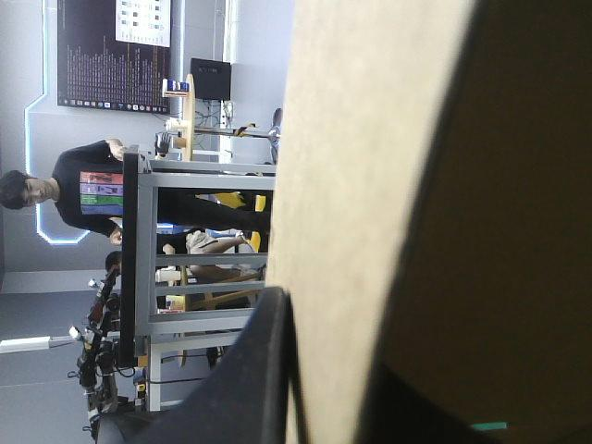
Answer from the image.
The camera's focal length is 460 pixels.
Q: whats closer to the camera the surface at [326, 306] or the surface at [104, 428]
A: surface at [326, 306]
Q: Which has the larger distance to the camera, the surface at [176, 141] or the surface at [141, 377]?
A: surface at [176, 141]
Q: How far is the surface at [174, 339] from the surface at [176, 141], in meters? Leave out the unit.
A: 3.06
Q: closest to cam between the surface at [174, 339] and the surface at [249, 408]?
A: surface at [249, 408]
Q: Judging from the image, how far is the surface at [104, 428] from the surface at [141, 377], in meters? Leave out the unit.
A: 0.66
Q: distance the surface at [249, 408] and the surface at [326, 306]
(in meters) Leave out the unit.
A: 0.02
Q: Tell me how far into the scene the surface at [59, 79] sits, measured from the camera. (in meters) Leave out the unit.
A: 5.06
